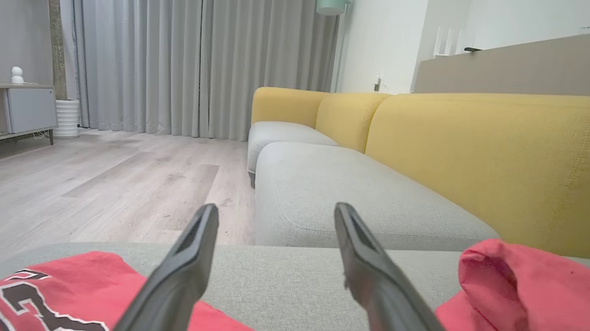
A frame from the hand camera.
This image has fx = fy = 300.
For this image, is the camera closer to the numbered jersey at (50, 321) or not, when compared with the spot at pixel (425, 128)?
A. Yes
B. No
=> A
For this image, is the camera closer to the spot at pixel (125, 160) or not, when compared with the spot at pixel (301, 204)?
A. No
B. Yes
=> A
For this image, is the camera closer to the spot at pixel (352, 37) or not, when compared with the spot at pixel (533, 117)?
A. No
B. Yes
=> A
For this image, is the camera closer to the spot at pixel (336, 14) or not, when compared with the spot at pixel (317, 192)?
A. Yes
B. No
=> B
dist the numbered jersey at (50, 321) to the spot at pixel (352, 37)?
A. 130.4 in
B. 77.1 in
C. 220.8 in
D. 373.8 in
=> A
